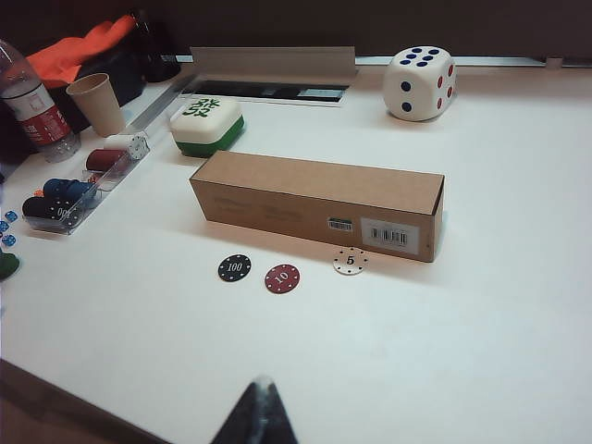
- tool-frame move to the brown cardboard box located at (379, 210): 81 mm to the right, then 129 mm down, then 302 mm forward
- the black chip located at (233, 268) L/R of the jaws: Left
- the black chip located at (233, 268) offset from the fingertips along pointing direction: 319 mm
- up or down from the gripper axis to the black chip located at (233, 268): Down
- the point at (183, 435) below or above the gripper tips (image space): Below
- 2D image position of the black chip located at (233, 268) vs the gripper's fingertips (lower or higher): Higher
